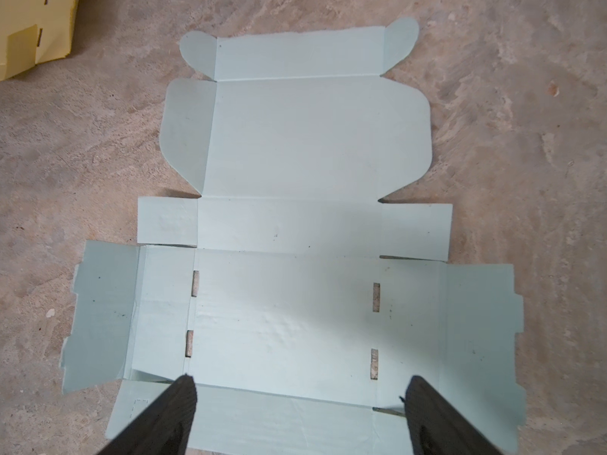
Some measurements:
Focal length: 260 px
Question: What's the camera depth reading for pixel <524, 373>?
Answer: 6.9 inches

Question: What's the camera depth reading for pixel <176, 336>?
Answer: 7.9 inches

Question: what depth is pixel <28, 414> at
Answer: 8.0 inches

Question: I'm trying to tell which is farther from the camera, pixel <12, 94> or pixel <514, 227>.
Answer: Pixel <12, 94>

Question: please estimate depth for pixel <284, 300>
Answer: 7.8 inches

Question: What distance separates pixel <345, 426> from the camera?
Answer: 7.0 inches

Question: Measure how far pixel <28, 414> and pixel <514, 227> are from each other.
Answer: 16.6 inches

